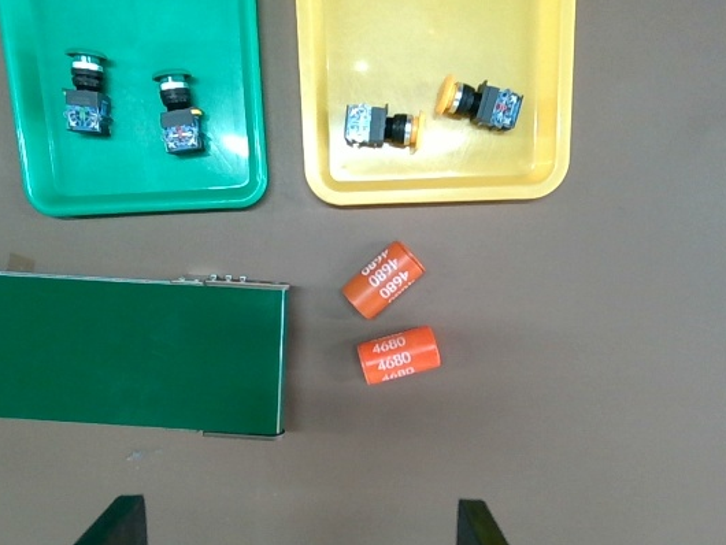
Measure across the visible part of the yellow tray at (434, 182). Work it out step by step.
Real size ~ 26.6 cm
Edge pixels: (302, 97), (571, 97)
Size in pixels = 571 - 302 = 269 px
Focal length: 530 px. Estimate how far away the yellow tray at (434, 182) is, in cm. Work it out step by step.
Distance = focal length * real size / size in pixels = 530 * 26.6 / 269 = 52.4 cm
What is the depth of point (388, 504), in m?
0.63
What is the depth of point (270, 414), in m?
0.54
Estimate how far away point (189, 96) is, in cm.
53.2
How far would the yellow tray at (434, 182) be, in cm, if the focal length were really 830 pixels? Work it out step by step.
Distance = focal length * real size / size in pixels = 830 * 26.6 / 269 = 82.1 cm
